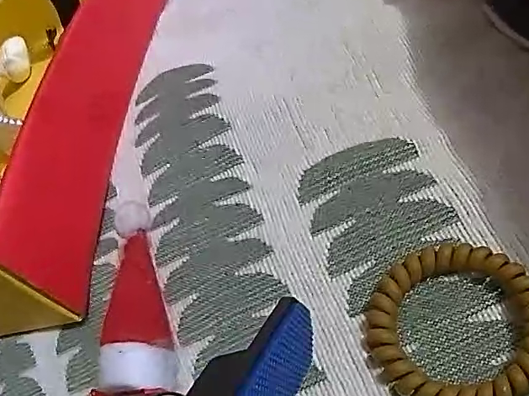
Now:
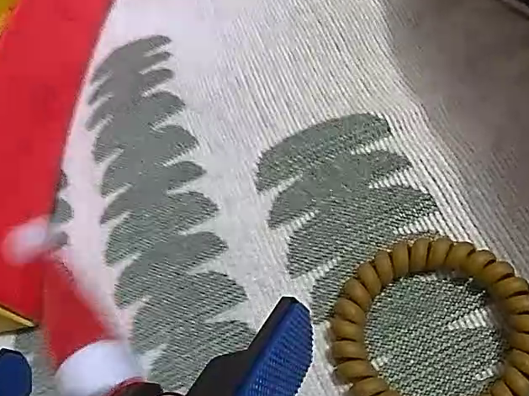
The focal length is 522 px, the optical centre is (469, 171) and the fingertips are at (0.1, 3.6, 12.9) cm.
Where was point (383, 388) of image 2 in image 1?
[412, 369]
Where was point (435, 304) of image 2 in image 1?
[457, 300]
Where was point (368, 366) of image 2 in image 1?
[399, 350]
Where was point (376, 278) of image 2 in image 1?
[407, 277]
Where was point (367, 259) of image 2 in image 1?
[399, 261]
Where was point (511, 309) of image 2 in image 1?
[524, 303]
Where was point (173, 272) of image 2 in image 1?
[221, 273]
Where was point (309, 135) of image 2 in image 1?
[345, 156]
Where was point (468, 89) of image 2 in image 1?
[484, 117]
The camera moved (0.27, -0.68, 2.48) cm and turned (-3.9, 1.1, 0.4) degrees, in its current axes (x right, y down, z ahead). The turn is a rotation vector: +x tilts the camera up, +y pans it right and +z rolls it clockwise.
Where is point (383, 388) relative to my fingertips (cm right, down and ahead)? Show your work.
Match in image 1: (412, 369)
Lens distortion: significant, but it mostly cancels in the depth
Without the rotation = (412, 369) rotated by (3.9, -1.1, -0.4) degrees = (404, 330)
Parallax in y = 330 − 388 = -58 px
Pixels from centre = 330 − 171 = 159 px
Depth = (focal length × move down − pixels from centre × move ahead) / parallax = (522 × (-0.68) − 159 × 2.48) / (-58) = (-354.96 − 394.32) / (-58) = -749.28 / (-58) = 12.9 cm
Right of the camera ≈ -2.3 cm
Down from the camera ≈ 5.8 cm
Offset = (right, down, depth) − fingertips = (-2.3, 5.8, 12.9) − (0.1, 3.6, 12.9) = (-2.4, 2.2, 0.0) cm
Would closing now pinch that exact spot? no
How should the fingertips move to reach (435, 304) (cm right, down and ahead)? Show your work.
Match in image 1: (457, 300)
Lens distortion: small
Without the rotation = (457, 300) rotated by (3.9, -1.1, -0.4) degrees = (448, 263)
Parallax in y = 263 − 304 = -41 px
Pixels from centre = 263 − 171 = 92 px
Depth = (focal length × move down − pixels from centre × move ahead) / parallax = (522 × (-0.68) − 92 × 2.48) / (-41) = (-354.96 − 228.16) / (-41) = -583.12 / (-41) = 14.2 cm
Right of the camera = (x − centre x) × depth / focal length = (435 − 469) × 14.2 / 522 = -0.9 cm
Down from the camera = (y − centre y) × depth / focal length = (304 − 171) × 14.2 / 522 = 3.6 cm
Offset = (right, down, depth) − fingertips = (-0.9, 3.6, 14.2) − (0.1, 3.6, 12.9) = (-1.0, 0.0, 1.3) cm
Would closing now pinch that exact spot? maybe
